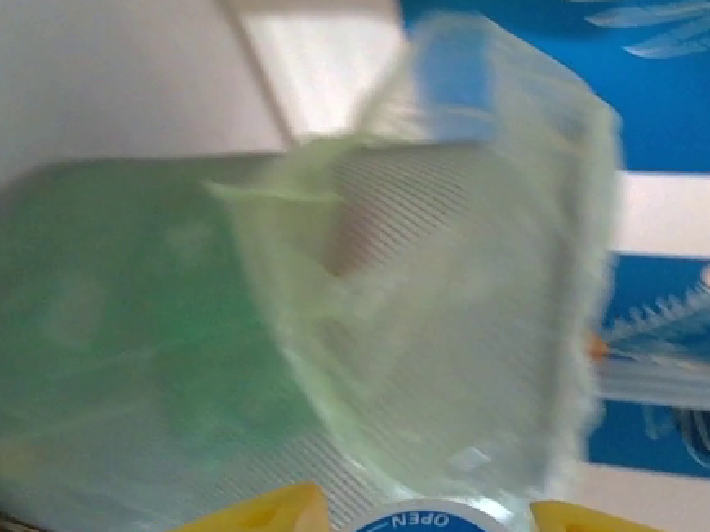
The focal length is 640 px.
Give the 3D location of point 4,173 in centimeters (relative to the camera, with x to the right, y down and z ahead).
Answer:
(-17.5, -4.6, 34.2)

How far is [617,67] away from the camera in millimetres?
492

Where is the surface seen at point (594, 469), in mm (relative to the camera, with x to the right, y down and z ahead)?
(322, 273, 824)

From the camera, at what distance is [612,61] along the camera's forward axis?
489 mm

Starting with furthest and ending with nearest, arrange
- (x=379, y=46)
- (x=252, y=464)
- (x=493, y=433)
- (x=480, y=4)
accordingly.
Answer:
1. (x=379, y=46)
2. (x=480, y=4)
3. (x=252, y=464)
4. (x=493, y=433)

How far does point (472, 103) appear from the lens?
0.771ft

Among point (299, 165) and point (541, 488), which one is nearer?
point (541, 488)

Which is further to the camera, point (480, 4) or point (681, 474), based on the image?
point (681, 474)

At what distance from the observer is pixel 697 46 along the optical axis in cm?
45.8

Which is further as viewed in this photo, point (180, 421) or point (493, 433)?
point (180, 421)

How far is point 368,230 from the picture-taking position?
21.4 cm

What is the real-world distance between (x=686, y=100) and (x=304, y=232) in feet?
1.351

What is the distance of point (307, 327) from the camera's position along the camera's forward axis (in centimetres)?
21.8

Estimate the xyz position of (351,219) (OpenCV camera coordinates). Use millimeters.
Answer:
(-1, -16, 222)

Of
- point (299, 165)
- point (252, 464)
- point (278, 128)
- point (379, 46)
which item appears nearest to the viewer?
point (252, 464)

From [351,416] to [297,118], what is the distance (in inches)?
18.51

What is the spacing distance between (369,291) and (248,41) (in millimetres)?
414

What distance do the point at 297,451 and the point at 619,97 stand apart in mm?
426

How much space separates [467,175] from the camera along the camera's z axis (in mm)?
205

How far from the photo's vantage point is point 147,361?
0.839 feet

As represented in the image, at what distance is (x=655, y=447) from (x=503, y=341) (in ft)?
2.495

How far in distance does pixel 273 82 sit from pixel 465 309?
46.0cm

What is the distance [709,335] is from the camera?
751mm
